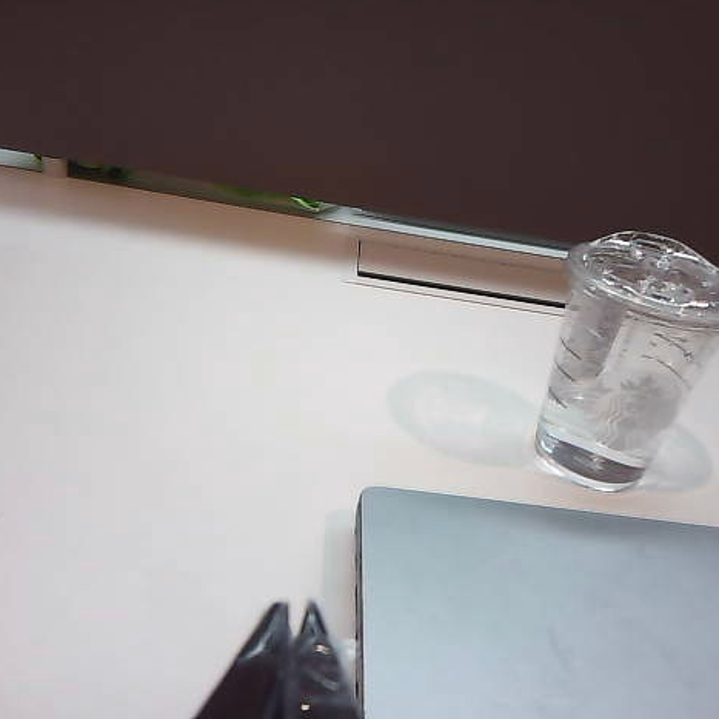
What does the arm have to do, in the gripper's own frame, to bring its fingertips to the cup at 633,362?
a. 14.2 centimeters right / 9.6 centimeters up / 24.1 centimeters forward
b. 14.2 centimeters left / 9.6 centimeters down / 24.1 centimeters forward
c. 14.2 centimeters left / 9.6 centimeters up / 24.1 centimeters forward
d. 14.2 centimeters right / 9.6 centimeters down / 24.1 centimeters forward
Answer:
d
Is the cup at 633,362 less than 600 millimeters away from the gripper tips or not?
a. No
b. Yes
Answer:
b
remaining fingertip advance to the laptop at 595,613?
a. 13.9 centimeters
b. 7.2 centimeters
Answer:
a
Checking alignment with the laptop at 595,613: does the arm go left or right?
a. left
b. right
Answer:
b
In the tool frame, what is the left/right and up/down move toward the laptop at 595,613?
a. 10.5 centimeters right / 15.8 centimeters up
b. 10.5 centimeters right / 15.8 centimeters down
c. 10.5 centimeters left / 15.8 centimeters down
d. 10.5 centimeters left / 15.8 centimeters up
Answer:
b
